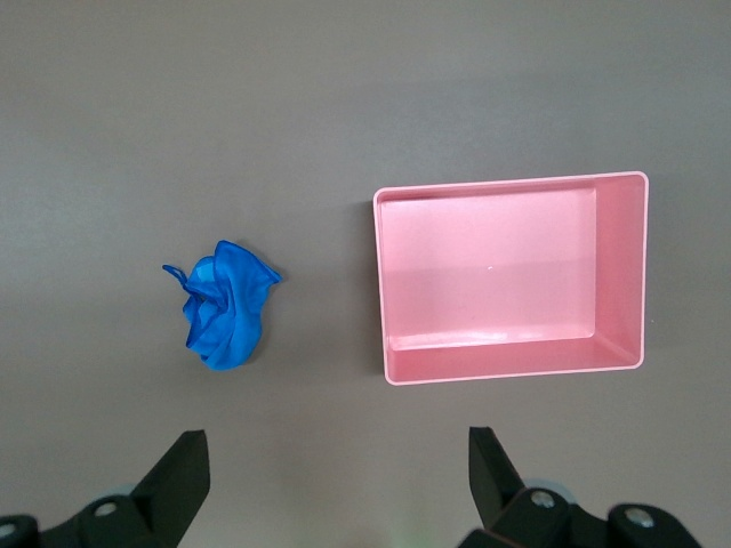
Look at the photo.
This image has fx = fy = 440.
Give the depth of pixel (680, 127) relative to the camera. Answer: Roughly 58.3 cm.
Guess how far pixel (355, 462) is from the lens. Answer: It's 67.4 cm away.
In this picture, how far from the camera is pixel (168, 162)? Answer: It's 60.0 cm away.
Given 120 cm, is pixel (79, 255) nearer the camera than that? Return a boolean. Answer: True
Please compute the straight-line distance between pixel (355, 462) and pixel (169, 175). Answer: About 49.9 cm apart.
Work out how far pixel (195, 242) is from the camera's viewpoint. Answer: 62.0 cm from the camera.
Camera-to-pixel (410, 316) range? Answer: It's about 63.3 cm away.
